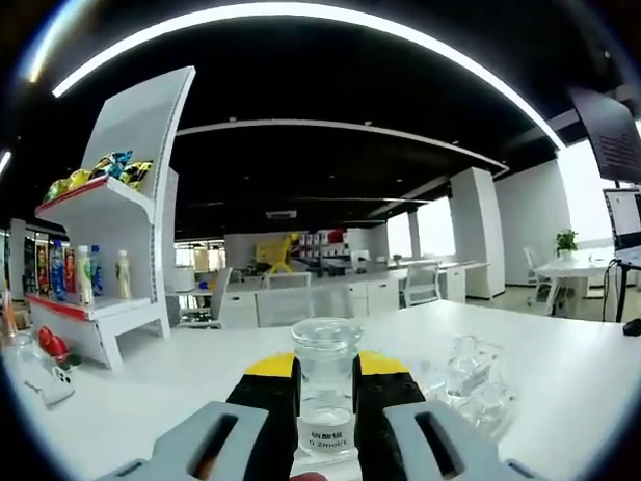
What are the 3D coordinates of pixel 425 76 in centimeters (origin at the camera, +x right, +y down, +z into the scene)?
(113.9, -182.0, 170.8)

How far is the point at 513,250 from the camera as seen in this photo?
347.9cm

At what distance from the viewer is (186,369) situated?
42.7cm

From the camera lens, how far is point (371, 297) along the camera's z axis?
2291 mm

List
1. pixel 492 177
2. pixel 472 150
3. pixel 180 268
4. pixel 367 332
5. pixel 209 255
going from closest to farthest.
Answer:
pixel 367 332
pixel 180 268
pixel 472 150
pixel 492 177
pixel 209 255

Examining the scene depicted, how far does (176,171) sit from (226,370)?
4.01 metres

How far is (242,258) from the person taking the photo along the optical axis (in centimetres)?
583.0

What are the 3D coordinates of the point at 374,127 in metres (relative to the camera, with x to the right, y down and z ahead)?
(0.706, -1.501, 2.571)

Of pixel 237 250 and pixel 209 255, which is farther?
pixel 237 250

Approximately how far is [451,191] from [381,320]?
168.47 inches

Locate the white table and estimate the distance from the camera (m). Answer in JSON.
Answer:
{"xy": [172, 386], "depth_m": 0.327}

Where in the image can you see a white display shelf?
(116, 259)

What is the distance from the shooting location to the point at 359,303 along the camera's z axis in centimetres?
225.9

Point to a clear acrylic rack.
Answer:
(474, 379)

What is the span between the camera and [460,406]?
0.16 metres

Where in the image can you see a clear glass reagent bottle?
[326,402]

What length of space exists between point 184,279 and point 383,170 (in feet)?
12.28

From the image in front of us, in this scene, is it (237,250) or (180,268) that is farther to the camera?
(237,250)

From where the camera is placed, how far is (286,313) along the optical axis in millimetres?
946

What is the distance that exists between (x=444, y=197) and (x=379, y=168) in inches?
80.76

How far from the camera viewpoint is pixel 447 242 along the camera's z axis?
4.54 m
